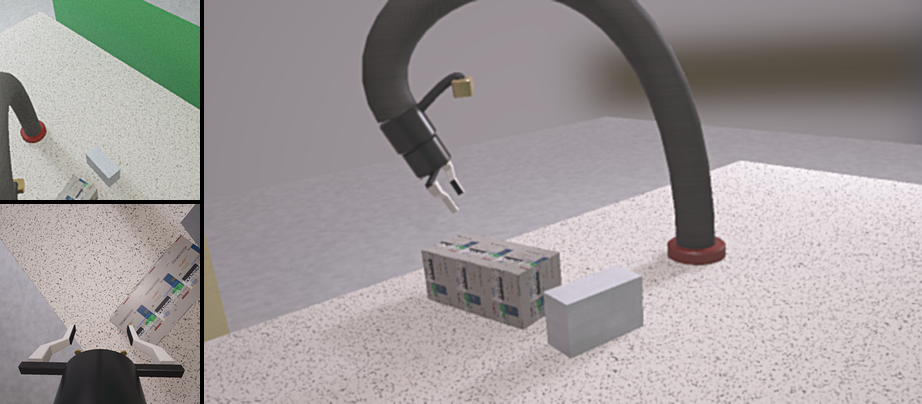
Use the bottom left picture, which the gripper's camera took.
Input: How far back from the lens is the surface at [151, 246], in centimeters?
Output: 26.4 centimeters.
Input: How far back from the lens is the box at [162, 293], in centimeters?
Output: 18.8 centimeters.
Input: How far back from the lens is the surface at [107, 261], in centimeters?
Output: 27.3 centimeters.
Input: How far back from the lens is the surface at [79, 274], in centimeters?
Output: 28.0 centimeters.
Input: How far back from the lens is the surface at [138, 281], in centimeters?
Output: 26.5 centimeters.
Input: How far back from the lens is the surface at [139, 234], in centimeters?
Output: 26.7 centimeters.
